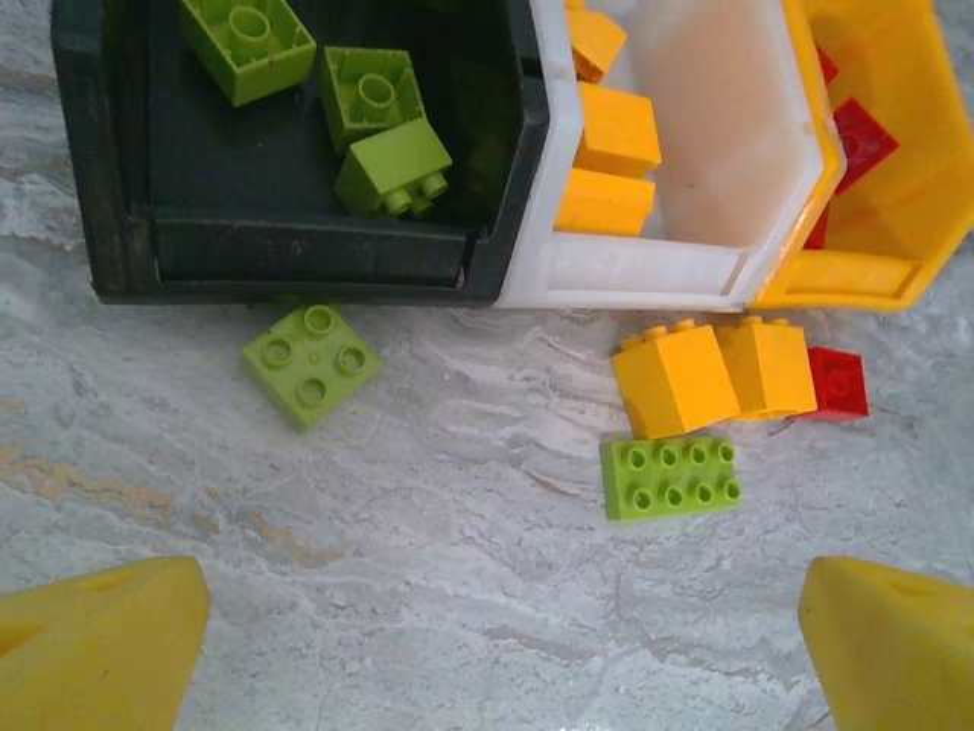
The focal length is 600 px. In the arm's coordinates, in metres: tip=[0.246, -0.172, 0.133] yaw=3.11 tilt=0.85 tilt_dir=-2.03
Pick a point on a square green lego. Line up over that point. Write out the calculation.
Square green lego: at (309, 361)
Spot straight below the gripper: (348, 571)
Gap right in the picture ≈ -0.021 m
Gap up in the picture ≈ 0.063 m
Picture right, in the arm's axes = (cos(yaw), sin(yaw)) = (cos(3.11), sin(3.11)) = (-1.000, 0.032)
Picture up, in the arm's axes = (-sin(yaw), cos(yaw)) = (-0.032, -1.000)
Move = gap right * picture right + gap up * picture up = -0.021 * (-1.000, 0.032) + 0.063 * (-0.032, -1.000) = (0.019, -0.064) m
Goal = tip + move = (0.246, -0.172) + (0.019, -0.064) = (0.265, -0.236) m
Length of the move = sqrt(0.019^2 + (-0.064)^2) = 0.067 m
Already lined up (within 0.02 m)? 0.067 >= 0.02, so no
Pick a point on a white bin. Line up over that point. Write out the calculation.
White bin: at (716, 64)
Spot straight below the gripper: (348, 571)
Gap right in the picture ≈ 0.133 m
Gap up in the picture ≈ 0.211 m
Picture right, in the arm's axes = (cos(yaw), sin(yaw)) = (cos(3.11), sin(3.11)) = (-1.000, 0.032)
Picture up, in the arm's axes = (-sin(yaw), cos(yaw)) = (-0.032, -1.000)
Move = gap right * picture right + gap up * picture up = 0.133 * (-1.000, 0.032) + 0.211 * (-0.032, -1.000) = (-0.140, -0.207) m
Goal = tip + move = (0.246, -0.172) + (-0.140, -0.207) = (0.106, -0.379) m
Length of the move = sqrt((-0.140)^2 + (-0.207)^2) = 0.250 m
Already lined up (within 0.02 m)? 0.250 >= 0.02, so no
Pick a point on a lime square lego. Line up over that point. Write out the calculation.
Lime square lego: at (390, 175)
Spot straight below the gripper: (348, 571)
Gap right in the picture ≈ -0.003 m
Gap up in the picture ≈ 0.126 m
Picture right, in the arm's axes = (cos(yaw), sin(yaw)) = (cos(3.11), sin(3.11)) = (-1.000, 0.032)
Picture up, in the arm's axes = (-sin(yaw), cos(yaw)) = (-0.032, -1.000)
Move = gap right * picture right + gap up * picture up = -0.003 * (-1.000, 0.032) + 0.126 * (-0.032, -1.000) = (-0.001, -0.126) m
Goal = tip + move = (0.246, -0.172) + (-0.001, -0.126) = (0.245, -0.298) m
Length of the move = sqrt((-0.001)^2 + (-0.126)^2) = 0.126 m
Already lined up (within 0.02 m)? 0.126 >= 0.02, so no
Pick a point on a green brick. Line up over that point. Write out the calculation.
Green brick: at (661, 478)
Spot straight below the gripper: (348, 571)
Gap right in the picture ≈ 0.123 m
Gap up in the picture ≈ 0.035 m
Picture right, in the arm's axes = (cos(yaw), sin(yaw)) = (cos(3.11), sin(3.11)) = (-1.000, 0.032)
Picture up, in the arm's axes = (-sin(yaw), cos(yaw)) = (-0.032, -1.000)
Move = gap right * picture right + gap up * picture up = 0.123 * (-1.000, 0.032) + 0.035 * (-0.032, -1.000) = (-0.124, -0.031) m
Goal = tip + move = (0.246, -0.172) + (-0.124, -0.031) = (0.122, -0.203) m
Length of the move = sqrt((-0.124)^2 + (-0.031)^2) = 0.128 m
Already lined up (within 0.02 m)? 0.128 >= 0.02, so no
